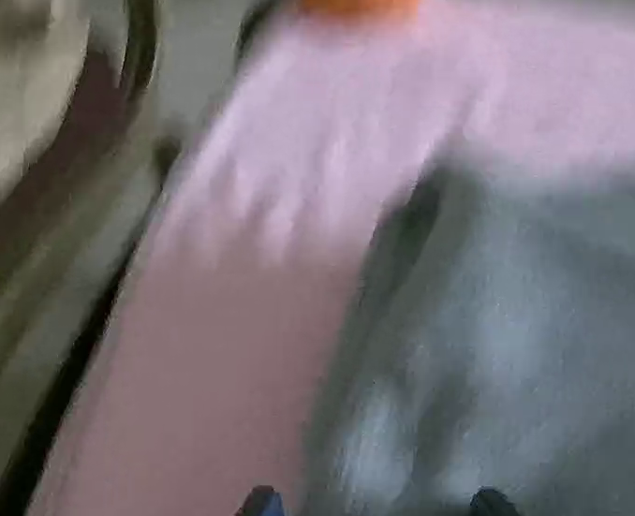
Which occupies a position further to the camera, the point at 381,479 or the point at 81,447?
the point at 81,447

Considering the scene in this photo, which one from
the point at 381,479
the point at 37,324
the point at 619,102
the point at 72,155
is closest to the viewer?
the point at 381,479

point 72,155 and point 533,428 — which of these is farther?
point 72,155

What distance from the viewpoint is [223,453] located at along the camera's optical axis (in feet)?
0.76

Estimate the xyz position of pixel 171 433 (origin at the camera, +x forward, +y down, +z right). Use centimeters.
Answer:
(23.8, 6.1, -5.2)

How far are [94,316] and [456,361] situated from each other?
0.18 m

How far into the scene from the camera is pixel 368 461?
0.16 meters

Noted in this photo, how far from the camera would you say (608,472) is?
0.504ft

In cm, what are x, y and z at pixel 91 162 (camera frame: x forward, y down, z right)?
(34.5, -5.1, -11.6)

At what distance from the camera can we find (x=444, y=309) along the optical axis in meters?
0.18

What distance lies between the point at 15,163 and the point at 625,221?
24.0 centimetres

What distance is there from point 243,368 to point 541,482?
135mm

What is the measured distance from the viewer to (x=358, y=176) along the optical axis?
1.168ft

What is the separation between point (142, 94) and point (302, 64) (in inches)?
4.26

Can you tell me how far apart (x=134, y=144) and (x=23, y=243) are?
0.336 feet

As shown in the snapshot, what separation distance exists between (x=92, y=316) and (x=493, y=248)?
7.18 inches

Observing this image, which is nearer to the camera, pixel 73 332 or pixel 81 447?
pixel 81 447

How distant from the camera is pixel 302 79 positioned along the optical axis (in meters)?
0.44

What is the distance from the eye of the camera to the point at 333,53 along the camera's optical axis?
471mm

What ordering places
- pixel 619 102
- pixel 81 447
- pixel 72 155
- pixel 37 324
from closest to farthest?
pixel 81 447 < pixel 37 324 < pixel 72 155 < pixel 619 102

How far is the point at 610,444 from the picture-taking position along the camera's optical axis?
0.16 meters

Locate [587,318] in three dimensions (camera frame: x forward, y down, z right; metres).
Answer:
(0.181, 0.016, 0.074)

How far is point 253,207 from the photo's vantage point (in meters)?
0.34
